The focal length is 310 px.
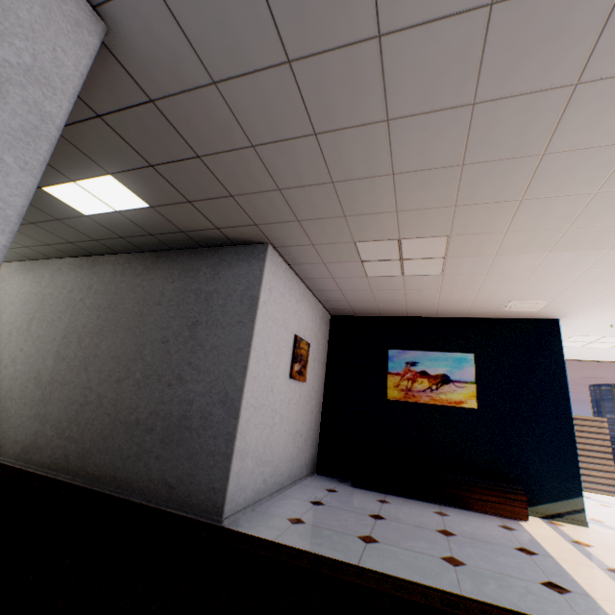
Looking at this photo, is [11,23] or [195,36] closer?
[11,23]

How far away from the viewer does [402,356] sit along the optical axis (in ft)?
18.8

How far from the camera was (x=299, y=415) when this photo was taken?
4.79 m

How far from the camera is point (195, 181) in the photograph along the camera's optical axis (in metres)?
2.82

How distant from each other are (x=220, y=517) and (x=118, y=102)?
353 cm

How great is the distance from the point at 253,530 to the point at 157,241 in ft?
11.6

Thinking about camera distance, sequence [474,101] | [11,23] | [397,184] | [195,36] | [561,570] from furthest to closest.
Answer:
[561,570]
[397,184]
[474,101]
[195,36]
[11,23]

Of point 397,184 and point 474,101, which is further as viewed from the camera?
point 397,184

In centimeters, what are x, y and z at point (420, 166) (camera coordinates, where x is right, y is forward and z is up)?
(87, 236, 108)

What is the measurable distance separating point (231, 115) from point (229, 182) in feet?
2.33

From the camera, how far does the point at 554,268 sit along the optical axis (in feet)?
11.8

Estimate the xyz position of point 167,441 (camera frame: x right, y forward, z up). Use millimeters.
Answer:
(-1526, 3355, -1463)

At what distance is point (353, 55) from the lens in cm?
167

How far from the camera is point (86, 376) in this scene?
4.05 meters

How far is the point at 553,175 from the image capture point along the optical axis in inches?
90.3

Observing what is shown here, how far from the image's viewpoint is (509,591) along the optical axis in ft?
7.68

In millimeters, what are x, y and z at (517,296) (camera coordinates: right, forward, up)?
(3051, 4469, 161)

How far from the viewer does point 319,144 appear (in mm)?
2266

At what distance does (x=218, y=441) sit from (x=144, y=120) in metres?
2.91

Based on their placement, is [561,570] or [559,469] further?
[559,469]

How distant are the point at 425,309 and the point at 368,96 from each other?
4.20 meters

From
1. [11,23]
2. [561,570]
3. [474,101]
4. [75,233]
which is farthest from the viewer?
[75,233]

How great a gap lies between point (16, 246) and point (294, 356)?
466 centimetres
